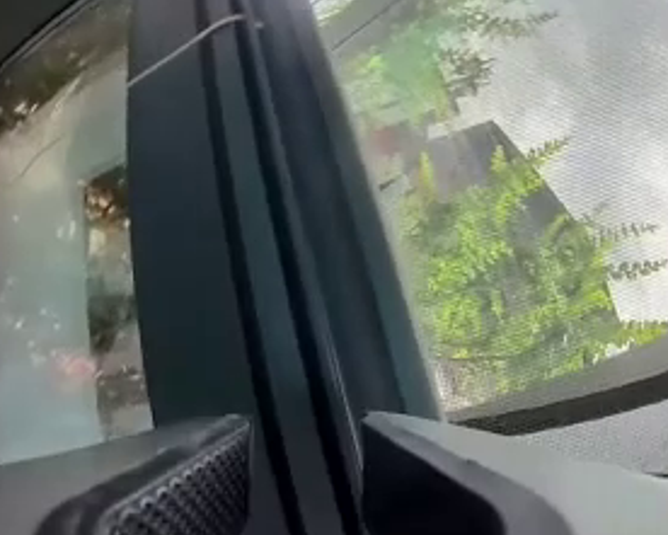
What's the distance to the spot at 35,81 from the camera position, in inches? 18.0in
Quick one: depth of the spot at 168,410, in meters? 0.167m
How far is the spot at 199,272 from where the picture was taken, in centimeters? 17.1cm
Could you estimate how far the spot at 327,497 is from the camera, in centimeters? 13.4cm
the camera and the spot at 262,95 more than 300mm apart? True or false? False
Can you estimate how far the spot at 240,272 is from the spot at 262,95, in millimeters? 91mm
